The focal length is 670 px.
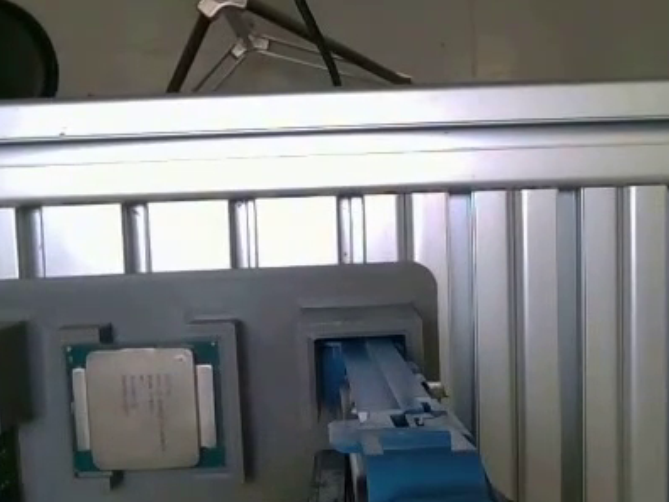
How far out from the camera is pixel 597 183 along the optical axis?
0.248 metres

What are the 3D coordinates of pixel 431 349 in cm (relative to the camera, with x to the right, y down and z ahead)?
(3.5, 3.6, 24.3)

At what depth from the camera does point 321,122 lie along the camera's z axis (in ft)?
0.806

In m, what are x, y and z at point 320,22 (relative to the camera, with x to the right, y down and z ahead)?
(-0.022, -0.357, 1.062)

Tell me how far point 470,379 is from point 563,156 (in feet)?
0.293

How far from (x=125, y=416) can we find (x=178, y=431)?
19 millimetres

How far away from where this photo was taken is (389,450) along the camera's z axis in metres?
0.126

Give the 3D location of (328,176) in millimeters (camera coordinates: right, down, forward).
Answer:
(-2, -27, 245)

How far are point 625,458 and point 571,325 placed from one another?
5.4cm

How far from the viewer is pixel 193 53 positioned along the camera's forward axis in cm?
83.6

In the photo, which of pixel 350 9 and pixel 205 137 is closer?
pixel 205 137

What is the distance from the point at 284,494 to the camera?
9.36 inches

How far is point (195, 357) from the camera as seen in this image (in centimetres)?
23.0

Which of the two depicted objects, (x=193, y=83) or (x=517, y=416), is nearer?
(x=517, y=416)

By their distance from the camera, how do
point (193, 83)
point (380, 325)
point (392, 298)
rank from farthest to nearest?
point (193, 83) → point (392, 298) → point (380, 325)

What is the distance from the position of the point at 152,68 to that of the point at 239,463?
37.49 inches

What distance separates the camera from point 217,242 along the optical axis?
246mm

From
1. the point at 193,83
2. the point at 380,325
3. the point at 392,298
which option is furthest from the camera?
the point at 193,83

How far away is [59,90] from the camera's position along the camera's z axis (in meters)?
1.077

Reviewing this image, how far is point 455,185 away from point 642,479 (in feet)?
0.428

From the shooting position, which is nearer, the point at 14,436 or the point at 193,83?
the point at 14,436

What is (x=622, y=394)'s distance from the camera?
0.806 ft
